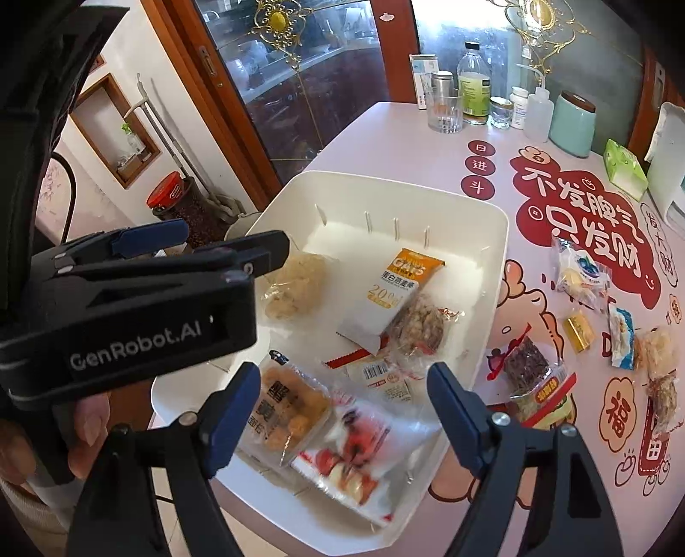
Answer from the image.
the pale rice crisp grasp width (cm): 6.8
range to the white bin (cm): 22.4
Distance (the white bin at (x=492, y=240), the fried noodle pack at (x=287, y=411)) (cm): 24.6
